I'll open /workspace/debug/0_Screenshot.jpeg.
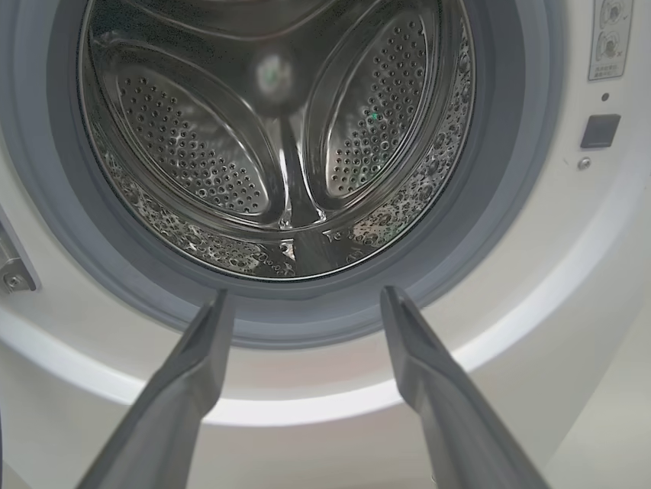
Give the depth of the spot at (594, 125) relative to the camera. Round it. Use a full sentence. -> From the viewpoint of this photo, the spot at (594, 125) is 24 centimeters away.
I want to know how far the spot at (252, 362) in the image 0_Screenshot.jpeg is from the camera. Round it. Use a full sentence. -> The spot at (252, 362) in the image 0_Screenshot.jpeg sits 32 centimeters from the camera.
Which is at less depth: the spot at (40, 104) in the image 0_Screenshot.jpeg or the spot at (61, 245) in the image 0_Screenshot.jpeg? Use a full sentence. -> Checking the spot at (40, 104) in the image 0_Screenshot.jpeg against the spot at (61, 245) in the image 0_Screenshot.jpeg, the one with less depth is the spot at (40, 104) in the image 0_Screenshot.jpeg.
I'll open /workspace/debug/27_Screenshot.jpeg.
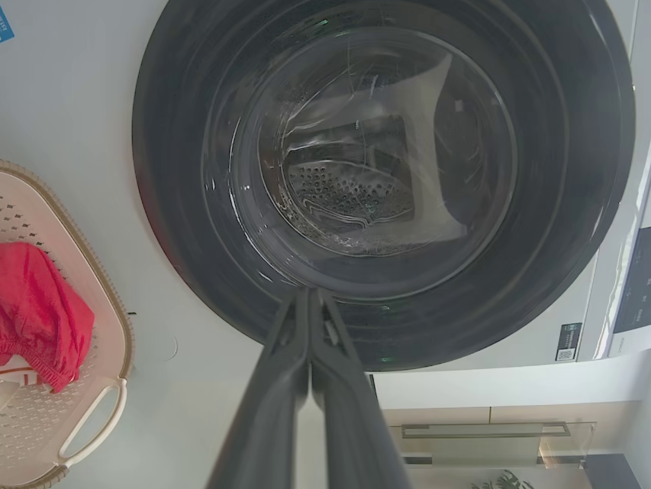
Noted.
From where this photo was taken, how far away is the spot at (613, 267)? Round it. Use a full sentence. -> The range from the camera to the spot at (613, 267) is 45 centimeters.
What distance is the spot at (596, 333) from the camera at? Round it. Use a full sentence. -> The distance between the lens and the spot at (596, 333) is 50 centimeters.
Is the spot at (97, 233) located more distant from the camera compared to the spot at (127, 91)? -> yes
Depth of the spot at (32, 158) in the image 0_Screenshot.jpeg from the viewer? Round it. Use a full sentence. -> The distance from the camera to the spot at (32, 158) in the image 0_Screenshot.jpeg is 21 centimeters.
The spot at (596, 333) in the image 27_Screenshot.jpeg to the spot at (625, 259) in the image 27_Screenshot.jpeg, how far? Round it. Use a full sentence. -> Between the spot at (596, 333) in the image 27_Screenshot.jpeg and the spot at (625, 259) in the image 27_Screenshot.jpeg, the distance is 11 centimeters.
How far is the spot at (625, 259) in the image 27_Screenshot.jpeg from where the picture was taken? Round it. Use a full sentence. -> The distance from the camera to the spot at (625, 259) in the image 27_Screenshot.jpeg is 45 centimeters.
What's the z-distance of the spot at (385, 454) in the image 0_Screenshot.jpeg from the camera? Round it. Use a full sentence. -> The estimated depth of the spot at (385, 454) in the image 0_Screenshot.jpeg from the camera is 41 centimeters.
